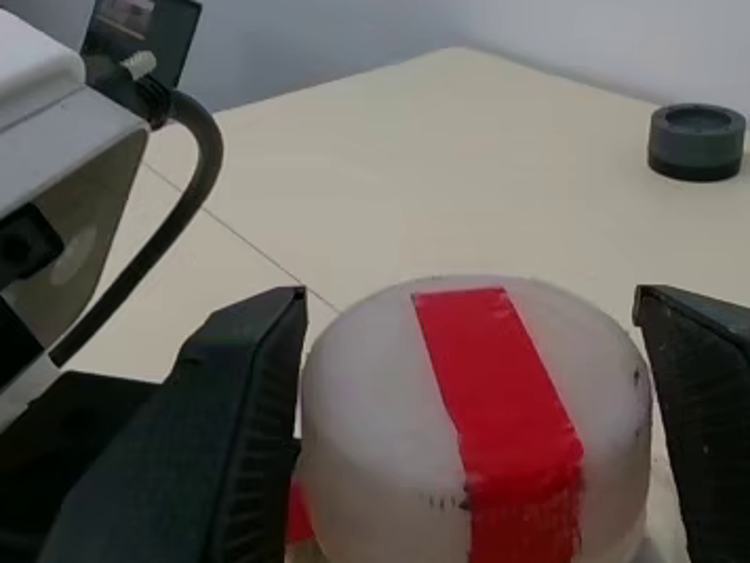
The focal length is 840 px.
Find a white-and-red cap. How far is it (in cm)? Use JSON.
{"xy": [477, 456], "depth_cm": 7.8}
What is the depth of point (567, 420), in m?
0.08
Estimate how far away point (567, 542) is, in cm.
8.1
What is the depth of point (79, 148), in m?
0.10
